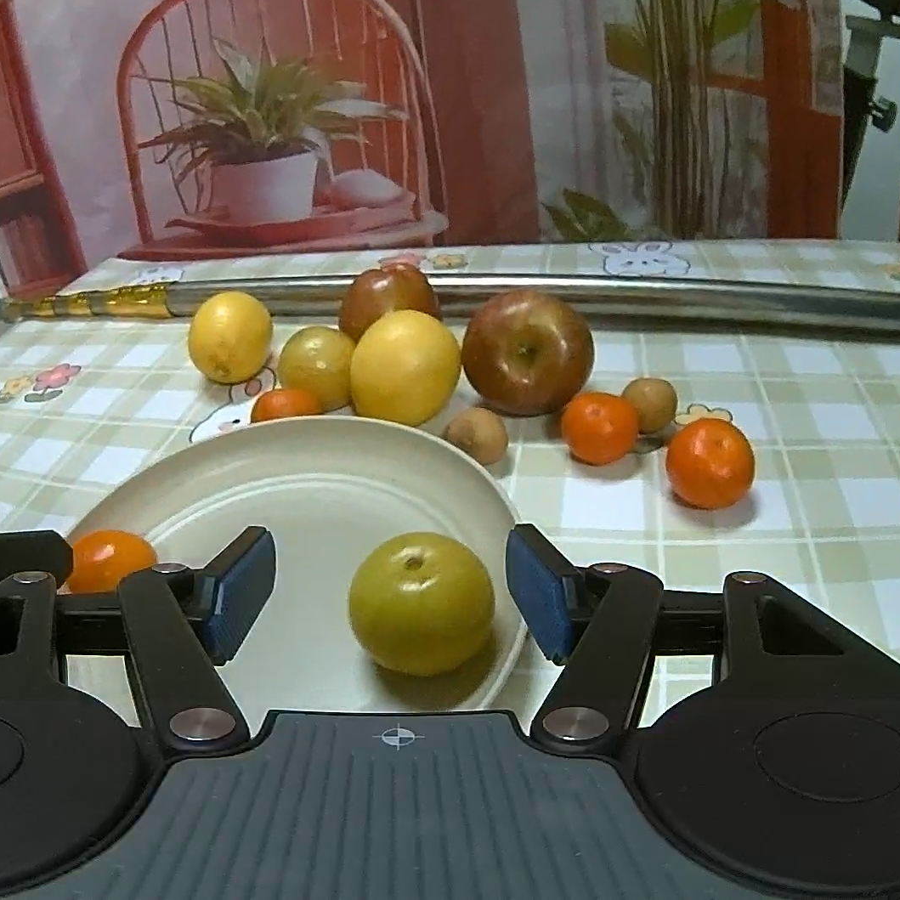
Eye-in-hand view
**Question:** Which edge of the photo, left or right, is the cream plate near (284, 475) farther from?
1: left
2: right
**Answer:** 2: right

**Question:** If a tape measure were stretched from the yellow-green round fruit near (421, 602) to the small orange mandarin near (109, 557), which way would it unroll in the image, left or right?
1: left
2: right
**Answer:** 1: left

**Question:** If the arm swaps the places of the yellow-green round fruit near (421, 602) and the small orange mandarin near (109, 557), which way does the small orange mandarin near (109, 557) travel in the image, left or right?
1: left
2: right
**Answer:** 2: right

